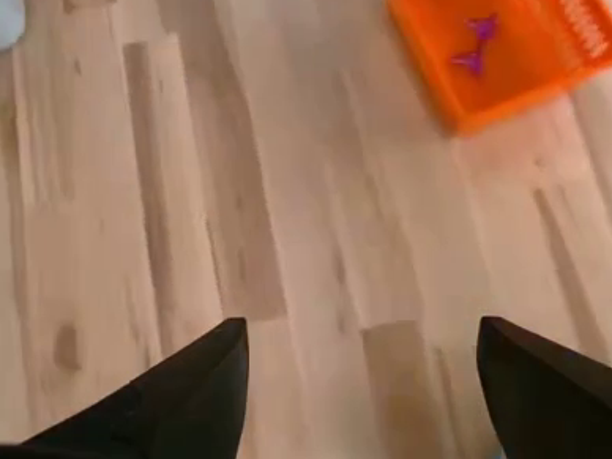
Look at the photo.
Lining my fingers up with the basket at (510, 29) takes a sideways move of 0.13m to the right.
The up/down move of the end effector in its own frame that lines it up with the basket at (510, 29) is 0.08m up.
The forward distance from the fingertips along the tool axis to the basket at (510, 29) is 0.31m.
